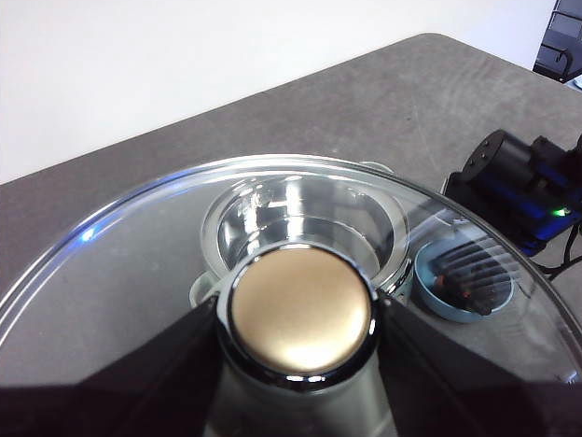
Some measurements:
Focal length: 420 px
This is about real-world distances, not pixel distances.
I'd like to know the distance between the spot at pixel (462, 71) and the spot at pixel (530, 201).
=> approximately 0.71 meters
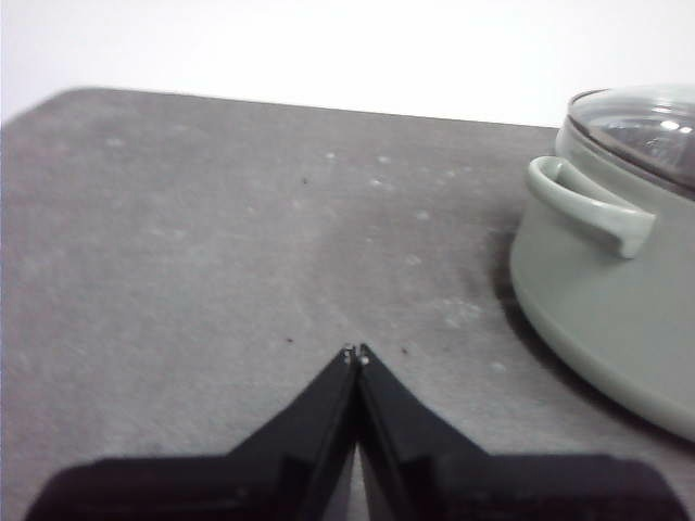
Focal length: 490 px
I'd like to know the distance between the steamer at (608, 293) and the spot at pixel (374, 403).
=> approximately 0.20 meters
